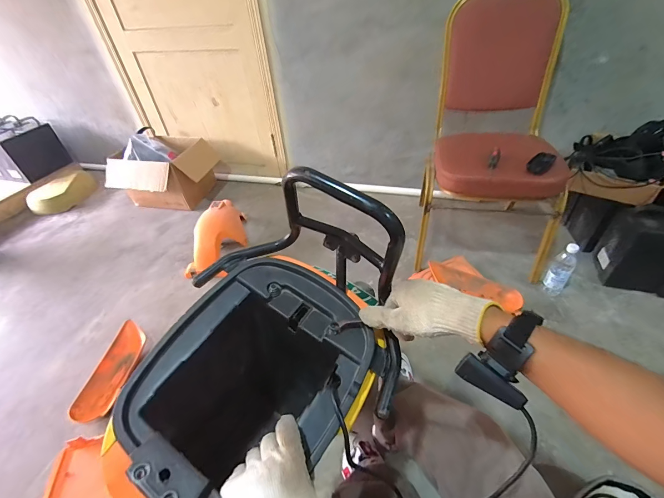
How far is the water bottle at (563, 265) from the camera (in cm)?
115.8
